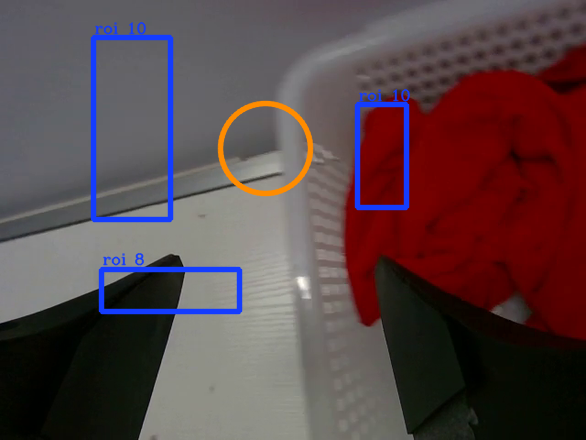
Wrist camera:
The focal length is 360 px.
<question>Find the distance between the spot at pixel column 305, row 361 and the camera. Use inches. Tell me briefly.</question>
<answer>Its depth is about 7.7 inches.</answer>
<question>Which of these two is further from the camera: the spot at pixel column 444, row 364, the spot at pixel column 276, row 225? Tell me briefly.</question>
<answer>The spot at pixel column 276, row 225 is further.</answer>
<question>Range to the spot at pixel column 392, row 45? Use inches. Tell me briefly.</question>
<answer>I'd say 8.2 inches.</answer>
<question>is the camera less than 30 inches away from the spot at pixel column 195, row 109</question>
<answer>yes</answer>
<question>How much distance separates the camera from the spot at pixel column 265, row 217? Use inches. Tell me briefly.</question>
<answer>Roughly 12.9 inches from the viewpoint.</answer>
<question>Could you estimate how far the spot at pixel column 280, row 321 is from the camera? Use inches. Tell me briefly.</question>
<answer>It's 11.9 inches away.</answer>
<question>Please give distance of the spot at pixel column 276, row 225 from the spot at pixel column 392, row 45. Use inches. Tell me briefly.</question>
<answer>The distance is about 6.8 inches.</answer>
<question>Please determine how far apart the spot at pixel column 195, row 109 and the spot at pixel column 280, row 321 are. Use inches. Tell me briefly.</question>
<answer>My estimate is 7.2 inches.</answer>
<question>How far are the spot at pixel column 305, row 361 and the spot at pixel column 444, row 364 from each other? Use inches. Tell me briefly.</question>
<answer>Around 4.8 inches.</answer>
